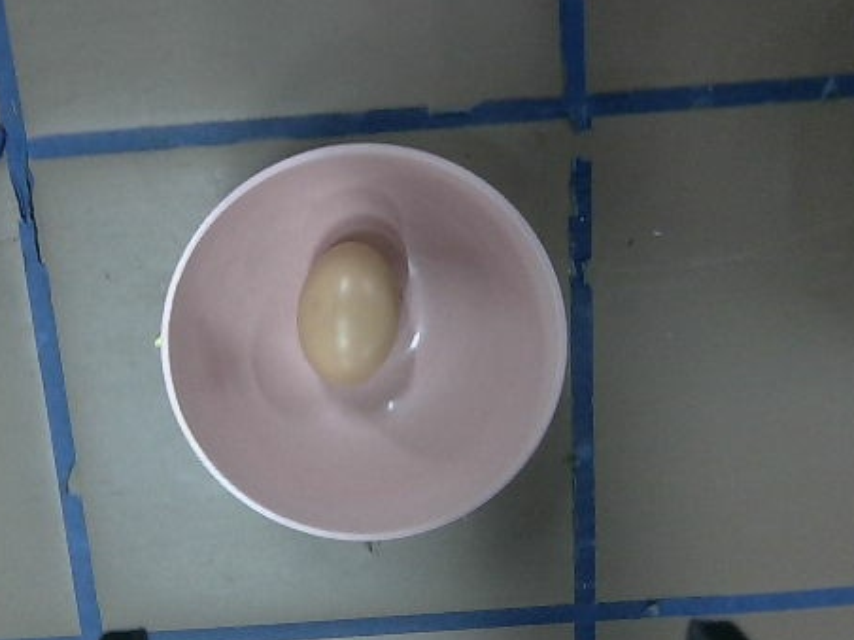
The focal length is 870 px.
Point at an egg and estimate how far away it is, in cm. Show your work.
Pixel: (348, 312)
Edges: (331, 383), (366, 243)
Span in pixels = √((366 − 331)² + (383 − 243)²) = 144 px
Physical span ≈ 6.0 cm
Distance from the camera = focal length × physical span ÷ span in pixels = 870 × 6.0 ÷ 144 = 36.2 cm
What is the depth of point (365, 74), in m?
0.365
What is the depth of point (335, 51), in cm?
36.3
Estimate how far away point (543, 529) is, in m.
0.414
